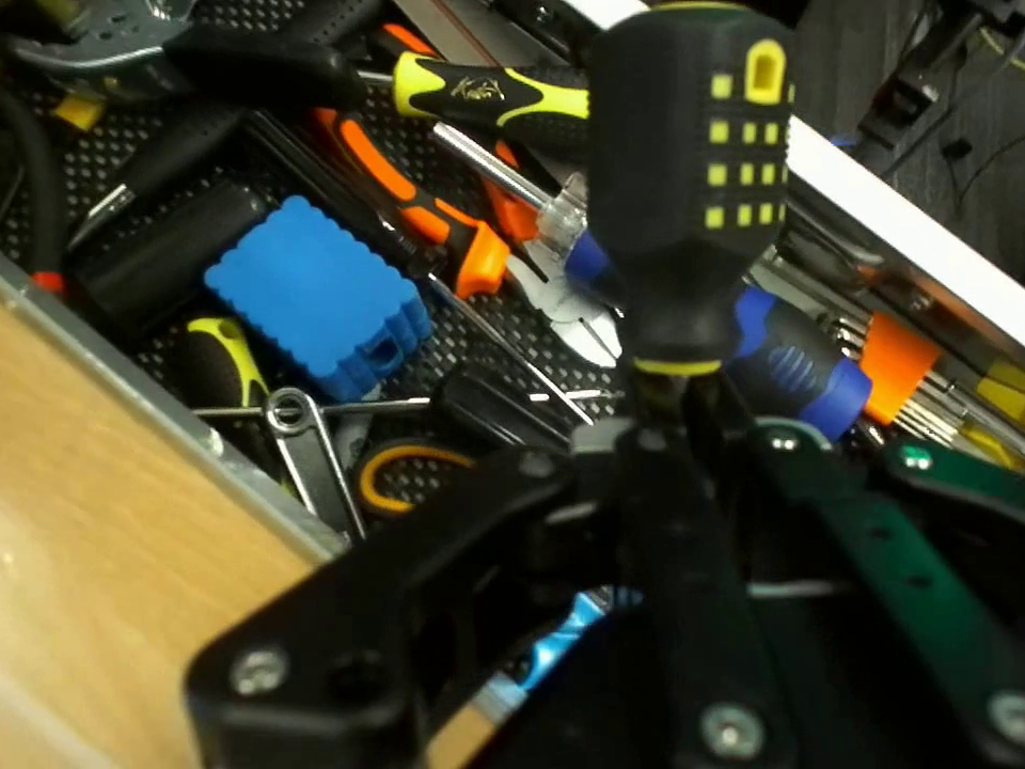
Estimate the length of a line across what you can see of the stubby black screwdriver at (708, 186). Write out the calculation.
True span ≈ 3.8 cm
Opposite edges: (588, 186), (787, 186)
Span in pixels = 787 - 588 = 199 px
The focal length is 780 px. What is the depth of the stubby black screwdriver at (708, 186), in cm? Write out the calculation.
Distance = focal length * true span / span in pixels = 780 * 3.8 / 199 = 14.9 cm
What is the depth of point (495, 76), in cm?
35.0
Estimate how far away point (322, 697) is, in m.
0.075
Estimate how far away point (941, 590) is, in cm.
8.2
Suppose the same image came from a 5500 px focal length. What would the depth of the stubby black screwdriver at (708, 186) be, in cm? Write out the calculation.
Distance = focal length * true span / span in pixels = 5500 * 3.8 / 199 = 105.0 cm
